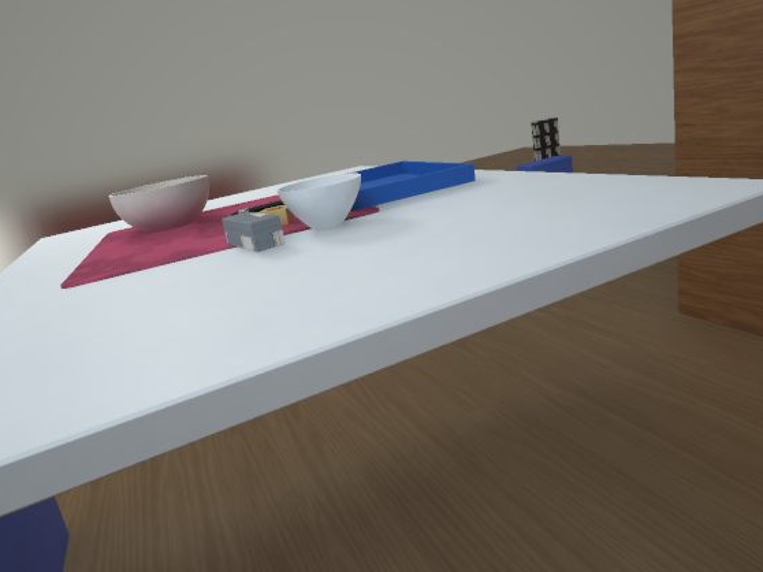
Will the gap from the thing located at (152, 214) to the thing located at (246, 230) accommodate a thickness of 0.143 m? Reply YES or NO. YES
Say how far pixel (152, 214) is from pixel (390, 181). 0.378 m
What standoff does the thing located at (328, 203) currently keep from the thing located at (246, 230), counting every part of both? 0.024 m
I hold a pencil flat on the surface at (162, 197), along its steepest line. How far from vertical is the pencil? 8°
